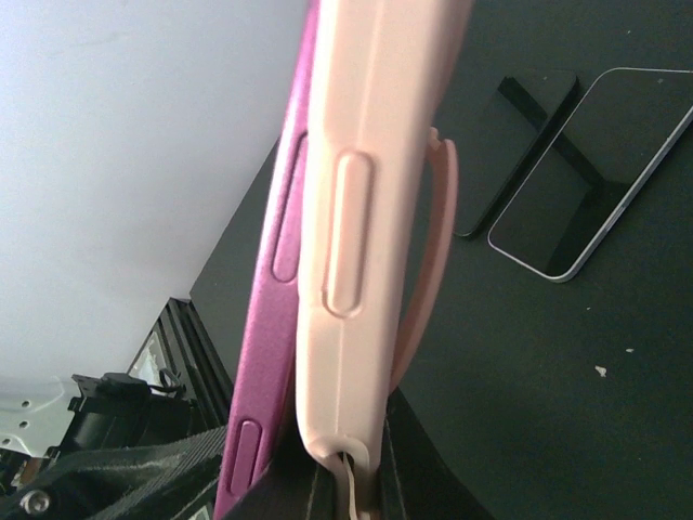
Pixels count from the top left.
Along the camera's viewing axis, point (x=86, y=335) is 0.750 m out.
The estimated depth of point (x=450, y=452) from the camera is 0.273 m.
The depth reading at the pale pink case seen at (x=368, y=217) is 0.047 m.
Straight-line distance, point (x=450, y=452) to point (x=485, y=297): 0.106 m.
